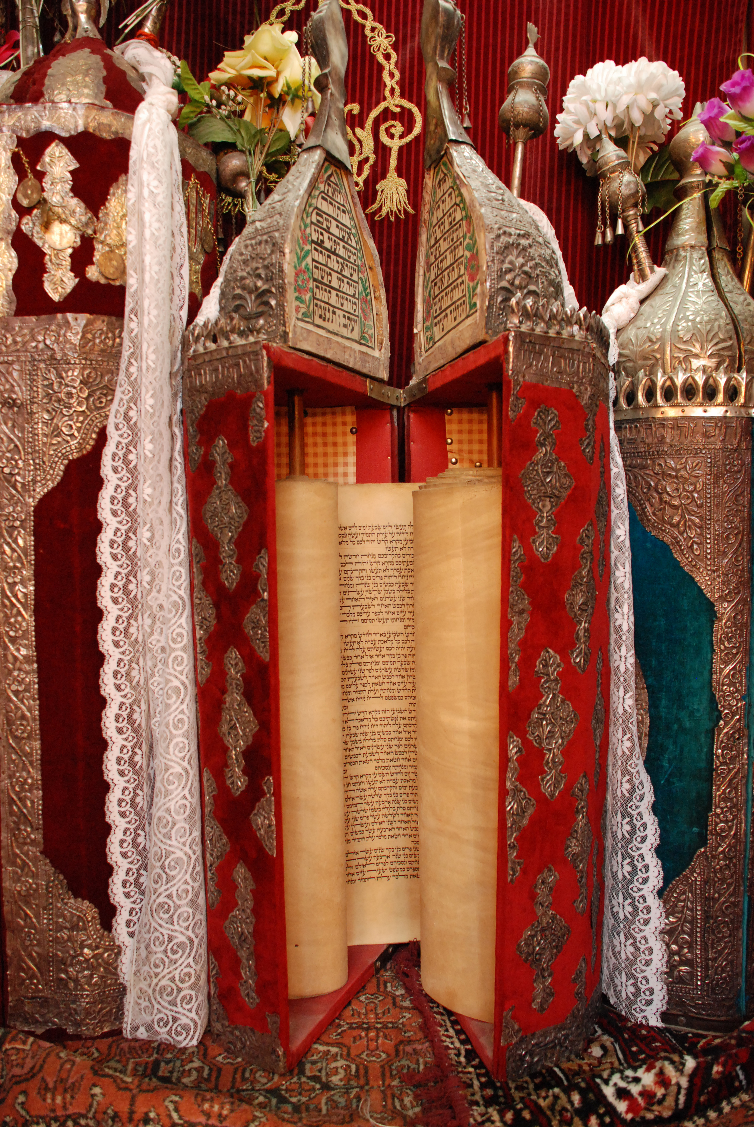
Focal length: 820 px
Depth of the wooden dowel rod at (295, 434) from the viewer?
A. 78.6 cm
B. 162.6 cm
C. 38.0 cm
A
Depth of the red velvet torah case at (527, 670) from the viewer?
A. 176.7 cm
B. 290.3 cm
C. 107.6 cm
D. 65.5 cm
D
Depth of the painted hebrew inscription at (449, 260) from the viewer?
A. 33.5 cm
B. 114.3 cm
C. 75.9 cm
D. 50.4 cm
C
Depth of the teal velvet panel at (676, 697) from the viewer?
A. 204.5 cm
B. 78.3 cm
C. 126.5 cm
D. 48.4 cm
B
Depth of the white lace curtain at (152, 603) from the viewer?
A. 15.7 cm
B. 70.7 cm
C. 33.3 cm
B
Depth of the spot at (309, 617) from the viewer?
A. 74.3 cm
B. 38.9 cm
A
